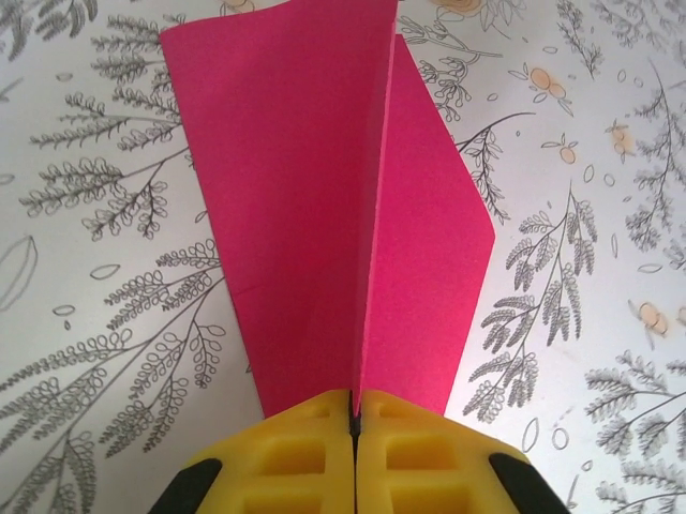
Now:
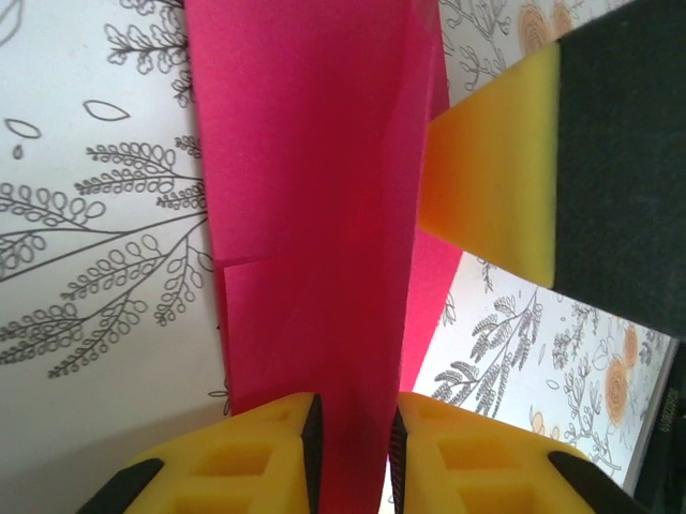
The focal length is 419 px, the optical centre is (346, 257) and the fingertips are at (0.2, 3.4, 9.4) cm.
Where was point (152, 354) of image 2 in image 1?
[206, 411]
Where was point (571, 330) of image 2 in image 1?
[648, 203]
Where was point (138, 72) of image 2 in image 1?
[113, 235]
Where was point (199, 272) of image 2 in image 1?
[214, 340]
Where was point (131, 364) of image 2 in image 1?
[194, 423]
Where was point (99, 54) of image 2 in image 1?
[86, 240]
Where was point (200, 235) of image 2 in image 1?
[203, 314]
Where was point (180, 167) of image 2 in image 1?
[168, 278]
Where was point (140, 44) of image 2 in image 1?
[106, 218]
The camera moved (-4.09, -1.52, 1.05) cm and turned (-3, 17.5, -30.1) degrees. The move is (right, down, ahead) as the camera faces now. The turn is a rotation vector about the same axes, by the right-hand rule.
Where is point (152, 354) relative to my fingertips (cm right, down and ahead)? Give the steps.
Match in image 1: (206, 411)
Lens distortion: small
With the camera's turn undone = (206, 411) rotated by (3, -17.5, 30.1) degrees = (-18, 271)
Shift in x = -18 - 152 = -170 px
Pixels from centre = -18 - 346 = -364 px
Depth = (focal length * move right - pixels from centre * move ahead) / shift = (419 * (-4.09) - (-364) * 1.05) / (-170) = (-1713.71 - (-382.2)) / (-170) = -1331.51 / (-170) = 7.8 cm
Right of the camera = (x - centre x) * depth / focal length = (152 - 346) * 7.8 / 419 = -3.6 cm
Down from the camera = (y - centre y) * depth / focal length = (354 - 257) * 7.8 / 419 = 1.8 cm
Offset = (right, down, depth) - fingertips = (-3.6, 1.8, 7.8) - (0.2, 3.4, 9.4) = (-3.8, -1.6, -1.6) cm
Between the fingers? no
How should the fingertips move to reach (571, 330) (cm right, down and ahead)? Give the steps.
Match in image 1: (648, 203)
Lens distortion: small
With the camera's turn undone = (648, 203) rotated by (3, -17.5, 30.1) degrees = (483, 297)
Shift in x = 483 - 571 = -88 px
Pixels from centre = 483 - 346 = 137 px
Depth = (focal length * move right - pixels from centre * move ahead) / shift = (419 * (-4.09) - 137 * 1.05) / (-88) = (-1713.71 - 143.85) / (-88) = -1857.56 / (-88) = 21.1 cm
Right of the camera = (x - centre x) * depth / focal length = (571 - 346) * 21.1 / 419 = 11.3 cm
Down from the camera = (y - centre y) * depth / focal length = (330 - 257) * 21.1 / 419 = 3.7 cm
Offset = (right, down, depth) - fingertips = (11.3, 3.7, 21.1) - (0.2, 3.4, 9.4) = (11.1, 0.3, 11.7) cm
Between the fingers? no
